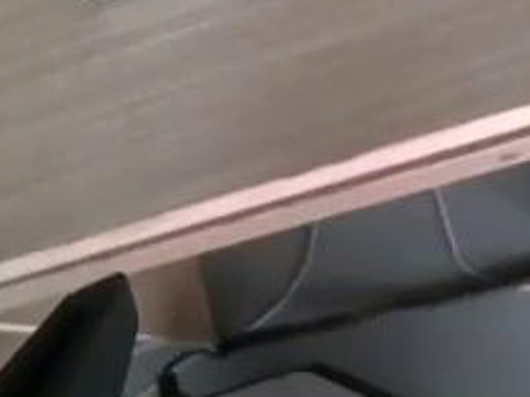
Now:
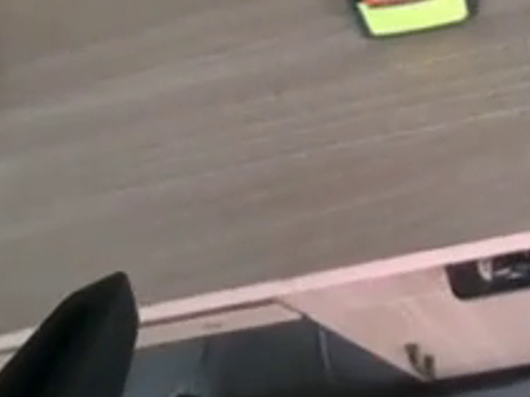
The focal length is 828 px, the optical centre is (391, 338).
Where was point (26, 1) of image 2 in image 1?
out of view
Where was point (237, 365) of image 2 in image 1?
[357, 255]
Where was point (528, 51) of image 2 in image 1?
out of view
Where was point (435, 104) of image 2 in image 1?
out of view
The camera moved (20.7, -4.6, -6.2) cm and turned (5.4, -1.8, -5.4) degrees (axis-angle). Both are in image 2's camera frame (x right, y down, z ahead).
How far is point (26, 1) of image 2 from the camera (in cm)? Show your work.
Match in image 1: out of view, so can't triangulate
Estimated depth ≈ 48.2 cm
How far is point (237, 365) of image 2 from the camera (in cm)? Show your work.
Match in image 1: (357, 255)
Lens distortion: small
Without the rotation = (357, 255) rotated by (-5.4, 1.8, 5.4) degrees = (387, 332)
Shift in x = 387 − 237 = 150 px
Pixels from centre = 387 − 391 = -4 px
Depth = (focal length × move right − pixels from centre × move ahead) ÷ shift = (828 × 20.7 − (-4) × (-6.2)) ÷ 150 = (17139.6 − 24.8) ÷ 150 = 17114.8 ÷ 150 = 114.1 cm
